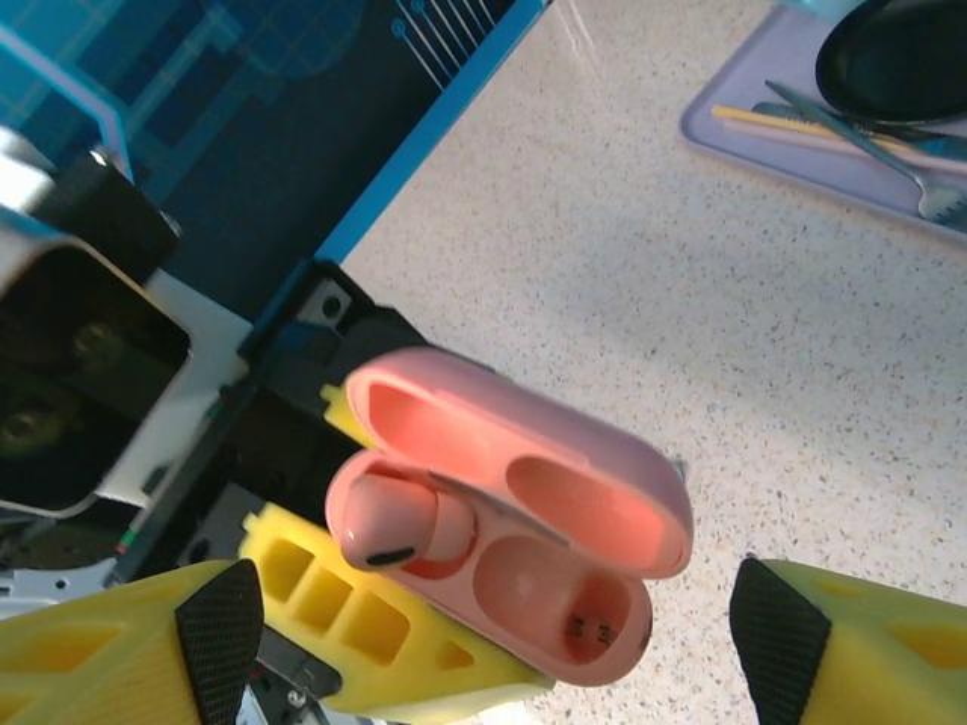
<question>What is the camera-frame offset (left/right, up/down, forward/back) of the pink charging case located at (514, 529) relative to the empty well located at (537, 582)? A rough figure will do.</question>
<answer>4 mm to the left; 9 mm up; 1 mm forward</answer>
<question>To get the empty well located at (537, 582) to the lid located at (522, 453), which way does it have to go in the frame: down or up?
[A] up
[B] down</question>
<answer>[A]</answer>
